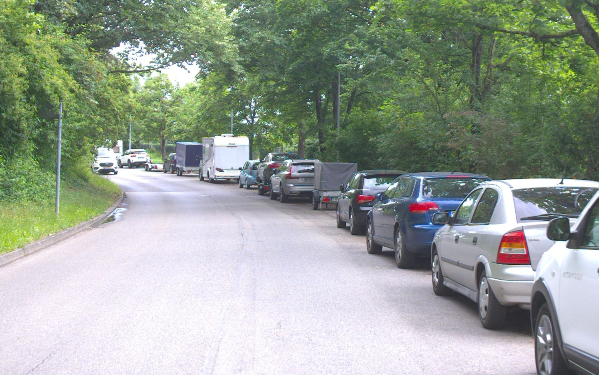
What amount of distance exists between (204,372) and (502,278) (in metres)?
3.10

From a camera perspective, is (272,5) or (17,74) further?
(272,5)

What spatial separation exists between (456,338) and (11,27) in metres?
14.3

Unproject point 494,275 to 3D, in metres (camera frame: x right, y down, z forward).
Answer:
(1.82, 0.85, 9.90)

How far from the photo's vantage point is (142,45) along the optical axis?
38799 millimetres

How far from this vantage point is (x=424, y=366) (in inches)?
333

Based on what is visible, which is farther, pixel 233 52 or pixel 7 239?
pixel 233 52

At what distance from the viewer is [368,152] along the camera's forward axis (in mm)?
40413

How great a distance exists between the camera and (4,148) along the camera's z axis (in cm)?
2471

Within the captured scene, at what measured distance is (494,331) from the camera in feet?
32.8

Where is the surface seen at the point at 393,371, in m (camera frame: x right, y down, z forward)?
(0.75, 1.44, 8.29)

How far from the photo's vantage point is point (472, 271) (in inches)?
428

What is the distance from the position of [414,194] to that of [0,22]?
9051 millimetres

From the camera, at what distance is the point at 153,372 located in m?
8.16

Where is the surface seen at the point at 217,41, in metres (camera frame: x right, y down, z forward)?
(-2.86, -5.07, 38.53)

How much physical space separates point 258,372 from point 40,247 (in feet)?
37.1

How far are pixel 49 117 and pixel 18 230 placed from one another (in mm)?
7006

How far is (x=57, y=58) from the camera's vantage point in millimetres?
23060

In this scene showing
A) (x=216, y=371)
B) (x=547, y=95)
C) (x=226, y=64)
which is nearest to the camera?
(x=216, y=371)

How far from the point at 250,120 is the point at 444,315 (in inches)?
2632

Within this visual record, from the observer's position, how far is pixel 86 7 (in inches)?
1313

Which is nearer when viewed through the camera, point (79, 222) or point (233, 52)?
point (79, 222)

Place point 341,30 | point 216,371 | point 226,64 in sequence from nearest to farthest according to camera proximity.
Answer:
point 216,371, point 341,30, point 226,64
